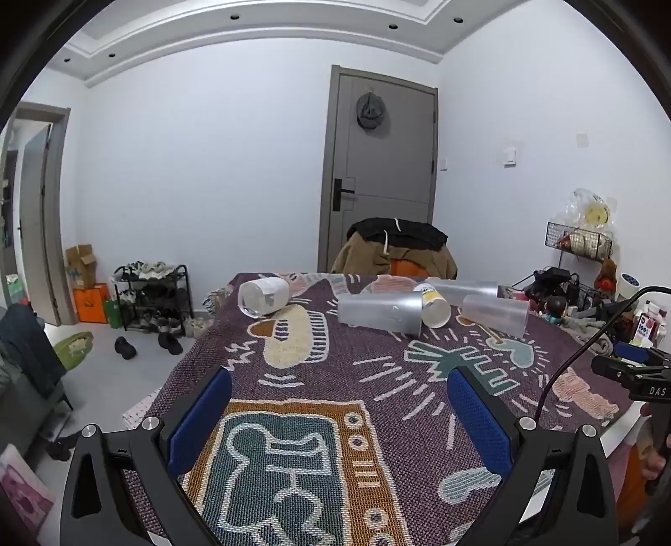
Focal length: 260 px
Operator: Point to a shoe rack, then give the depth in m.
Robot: <151, 298>, 1.55 m
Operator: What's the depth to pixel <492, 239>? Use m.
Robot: 1.25
